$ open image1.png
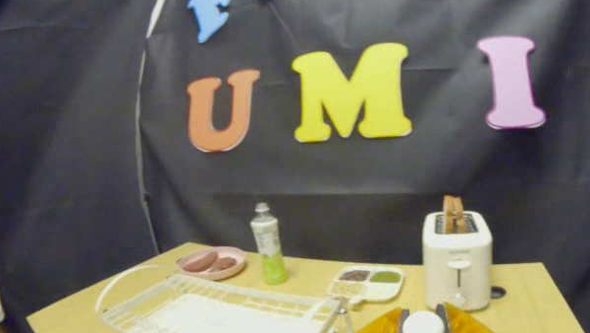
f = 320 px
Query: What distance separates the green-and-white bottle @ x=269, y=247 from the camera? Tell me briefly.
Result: The green-and-white bottle @ x=269, y=247 is at a depth of 29.0 inches.
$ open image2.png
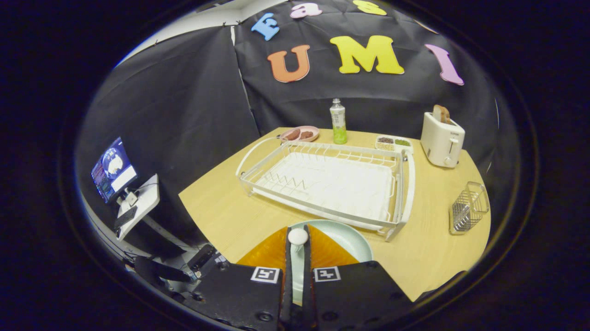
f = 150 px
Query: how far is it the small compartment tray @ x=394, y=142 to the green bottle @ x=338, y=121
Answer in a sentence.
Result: The distance of the small compartment tray @ x=394, y=142 from the green bottle @ x=338, y=121 is about 11.1 inches.
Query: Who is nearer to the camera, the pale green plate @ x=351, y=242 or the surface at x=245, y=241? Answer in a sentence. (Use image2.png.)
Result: Between the pale green plate @ x=351, y=242 and the surface at x=245, y=241, the one more in the foreground is the pale green plate @ x=351, y=242.
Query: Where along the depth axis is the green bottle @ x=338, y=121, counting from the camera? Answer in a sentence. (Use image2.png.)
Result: The range from the camera to the green bottle @ x=338, y=121 is 22.8 inches.
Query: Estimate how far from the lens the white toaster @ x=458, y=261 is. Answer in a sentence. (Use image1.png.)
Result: The white toaster @ x=458, y=261 lies at roughly 17.5 inches from the camera.
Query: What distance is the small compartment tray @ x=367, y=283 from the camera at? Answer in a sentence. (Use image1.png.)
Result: The small compartment tray @ x=367, y=283 is at a depth of 25.3 inches.
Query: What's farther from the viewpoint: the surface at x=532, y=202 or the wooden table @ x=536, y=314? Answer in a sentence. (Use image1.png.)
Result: Of the surface at x=532, y=202 and the wooden table @ x=536, y=314, the one sitting further away is the surface at x=532, y=202.
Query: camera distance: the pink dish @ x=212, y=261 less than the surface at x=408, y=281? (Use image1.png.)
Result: No.
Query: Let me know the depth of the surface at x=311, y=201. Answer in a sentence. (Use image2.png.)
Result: The surface at x=311, y=201 lies at roughly 13.9 inches from the camera.
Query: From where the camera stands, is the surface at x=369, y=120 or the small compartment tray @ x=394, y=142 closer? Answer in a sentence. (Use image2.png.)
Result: The surface at x=369, y=120 and the small compartment tray @ x=394, y=142 differ in depth, and the closer of them is the small compartment tray @ x=394, y=142.
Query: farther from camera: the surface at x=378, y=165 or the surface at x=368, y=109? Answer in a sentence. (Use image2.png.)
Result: Between the surface at x=378, y=165 and the surface at x=368, y=109, the greater distance from the camera belongs to the surface at x=368, y=109.
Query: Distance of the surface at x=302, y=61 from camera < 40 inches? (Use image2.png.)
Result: Yes.
